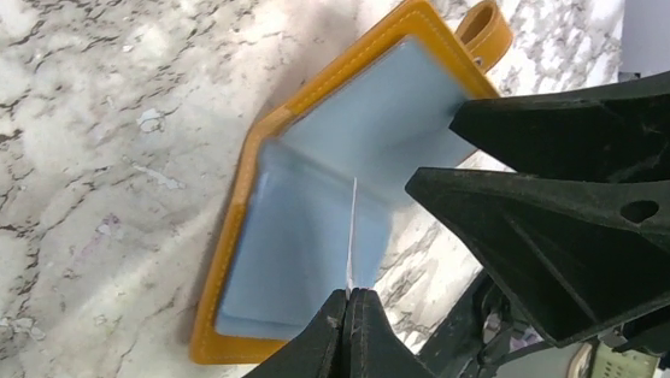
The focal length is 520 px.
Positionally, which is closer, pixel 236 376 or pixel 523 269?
pixel 523 269

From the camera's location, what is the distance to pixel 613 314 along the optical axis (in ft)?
0.518

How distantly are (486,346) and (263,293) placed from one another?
264 millimetres

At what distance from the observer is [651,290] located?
0.481 ft

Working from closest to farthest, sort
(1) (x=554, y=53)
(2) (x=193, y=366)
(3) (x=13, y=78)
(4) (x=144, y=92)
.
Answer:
1. (3) (x=13, y=78)
2. (4) (x=144, y=92)
3. (2) (x=193, y=366)
4. (1) (x=554, y=53)

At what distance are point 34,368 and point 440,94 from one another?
160 mm

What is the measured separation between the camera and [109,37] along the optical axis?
0.494ft

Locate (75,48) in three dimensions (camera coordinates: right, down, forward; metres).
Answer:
(-0.067, -0.036, 0.144)

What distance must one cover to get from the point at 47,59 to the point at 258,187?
0.243 feet

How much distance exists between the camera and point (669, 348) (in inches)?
6.26

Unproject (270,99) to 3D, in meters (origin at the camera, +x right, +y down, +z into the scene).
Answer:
(-0.023, -0.033, 0.198)

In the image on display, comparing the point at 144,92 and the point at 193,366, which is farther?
the point at 193,366

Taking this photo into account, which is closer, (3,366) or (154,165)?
(3,366)

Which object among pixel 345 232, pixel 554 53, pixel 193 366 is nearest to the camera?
pixel 193 366

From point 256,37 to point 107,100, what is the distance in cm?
5.7

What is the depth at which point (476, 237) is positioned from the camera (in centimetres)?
18.3

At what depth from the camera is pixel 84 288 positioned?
6.17 inches

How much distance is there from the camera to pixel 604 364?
29.46 inches

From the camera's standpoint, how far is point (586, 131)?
189mm

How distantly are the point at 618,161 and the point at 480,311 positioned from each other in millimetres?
219

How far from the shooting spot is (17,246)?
0.464 feet

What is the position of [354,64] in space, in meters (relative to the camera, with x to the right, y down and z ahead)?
(0.007, -0.041, 0.178)

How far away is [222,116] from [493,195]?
95 mm
